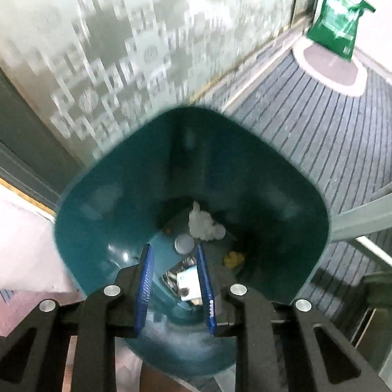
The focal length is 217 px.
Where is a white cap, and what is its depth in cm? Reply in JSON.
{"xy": [184, 243], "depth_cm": 43.4}
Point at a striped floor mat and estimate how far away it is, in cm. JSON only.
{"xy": [333, 124], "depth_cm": 53.5}
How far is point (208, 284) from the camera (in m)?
0.084
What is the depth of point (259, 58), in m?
0.525
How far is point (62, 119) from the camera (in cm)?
21.9
